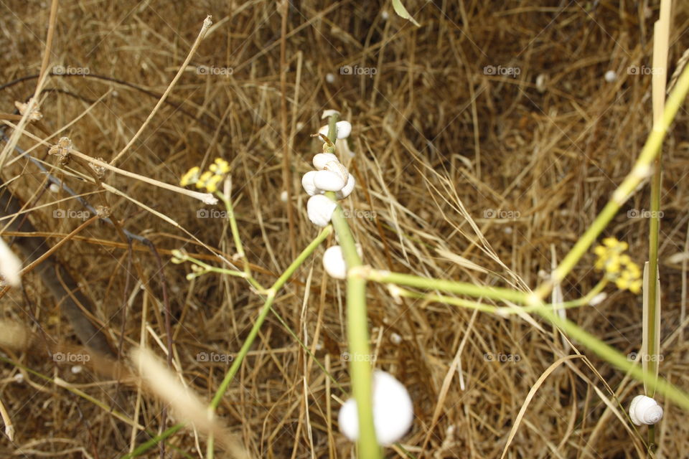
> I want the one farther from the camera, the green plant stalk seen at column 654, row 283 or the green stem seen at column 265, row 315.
the green plant stalk
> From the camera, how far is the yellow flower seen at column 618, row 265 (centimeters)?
23.3 cm
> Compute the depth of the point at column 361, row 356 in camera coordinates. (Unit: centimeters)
18.6 cm
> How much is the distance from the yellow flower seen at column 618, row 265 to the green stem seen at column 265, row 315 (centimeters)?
12.8 cm
